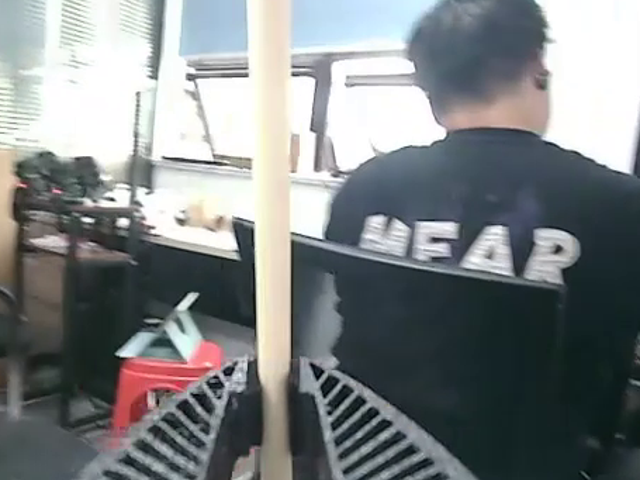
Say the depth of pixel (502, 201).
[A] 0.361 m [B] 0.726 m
B
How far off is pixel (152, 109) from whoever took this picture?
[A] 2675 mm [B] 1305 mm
A
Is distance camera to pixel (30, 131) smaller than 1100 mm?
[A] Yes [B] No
B
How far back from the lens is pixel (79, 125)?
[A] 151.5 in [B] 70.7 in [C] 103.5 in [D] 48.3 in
C
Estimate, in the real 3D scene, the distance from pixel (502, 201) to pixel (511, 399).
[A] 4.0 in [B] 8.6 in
B
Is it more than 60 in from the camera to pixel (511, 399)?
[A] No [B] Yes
A
